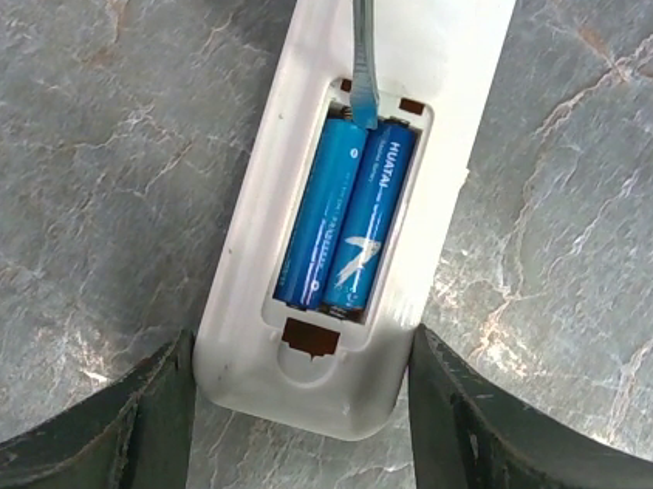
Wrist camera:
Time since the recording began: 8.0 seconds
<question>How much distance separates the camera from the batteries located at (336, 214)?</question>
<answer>Around 137 mm.</answer>
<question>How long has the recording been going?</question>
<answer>The recording has been going for 8.0 seconds.</answer>
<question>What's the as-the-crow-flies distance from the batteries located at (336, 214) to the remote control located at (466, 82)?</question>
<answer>My estimate is 42 mm.</answer>
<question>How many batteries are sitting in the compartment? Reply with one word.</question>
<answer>Two</answer>
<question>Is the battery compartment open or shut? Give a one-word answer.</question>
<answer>Open</answer>
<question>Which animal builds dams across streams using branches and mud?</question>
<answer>Beavers build dams across streams using branches and mud.</answer>
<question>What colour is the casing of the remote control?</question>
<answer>The casing of the remote control is white.</answer>
